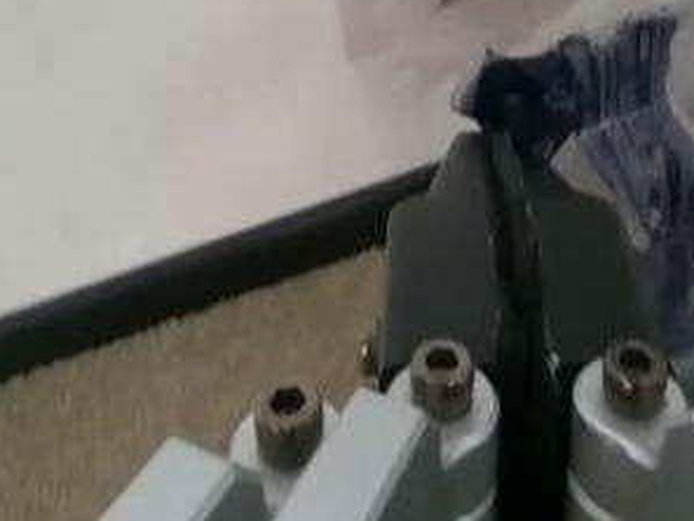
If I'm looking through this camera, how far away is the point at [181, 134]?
Around 49.3 cm.

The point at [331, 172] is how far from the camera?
Around 54.2 cm.

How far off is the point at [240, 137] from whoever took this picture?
Around 50.3 cm.

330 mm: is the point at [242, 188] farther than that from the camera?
Yes.

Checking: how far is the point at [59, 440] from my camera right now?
Around 57.6 cm.

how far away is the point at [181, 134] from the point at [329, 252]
Around 14.4 cm.

